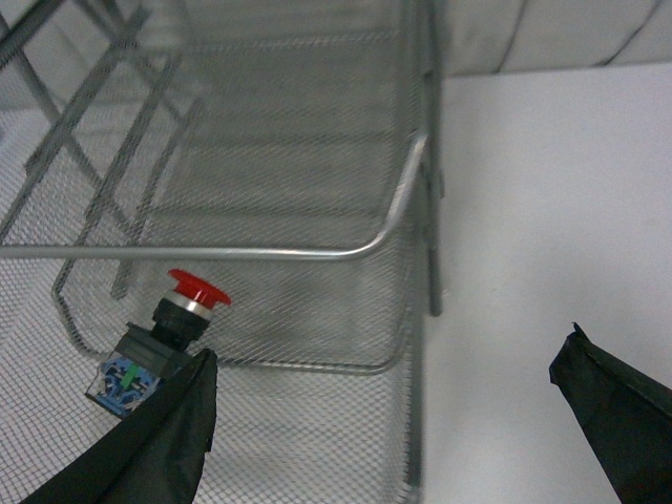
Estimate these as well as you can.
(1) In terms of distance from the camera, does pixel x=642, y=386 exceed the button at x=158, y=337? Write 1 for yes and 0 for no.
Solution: 0
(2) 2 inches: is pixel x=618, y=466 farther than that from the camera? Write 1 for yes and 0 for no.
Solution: 1
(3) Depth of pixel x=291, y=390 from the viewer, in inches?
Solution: 13
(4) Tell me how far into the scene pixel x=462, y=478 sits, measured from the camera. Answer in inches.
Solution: 11
